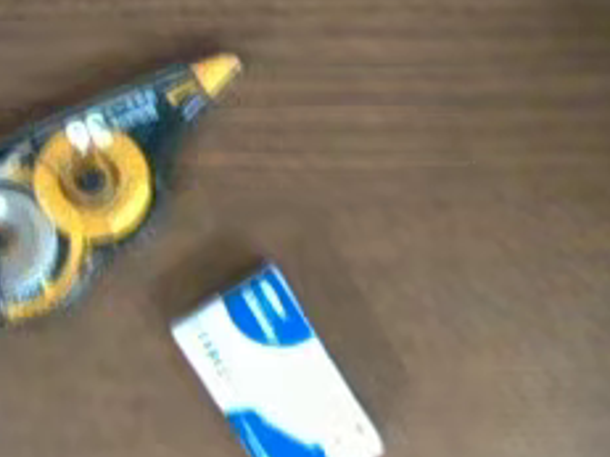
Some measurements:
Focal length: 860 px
Give me the depth of the spot at pixel x=489, y=167. Approx. 0.234 m
Can you tell how far the spot at pixel x=186, y=400 is from the camera? Approx. 0.227 m
Checking: how far is the spot at pixel x=225, y=294 from my camera right now? Approx. 0.215 m
How far back from the lens is the spot at pixel x=592, y=159? Approx. 0.234 m
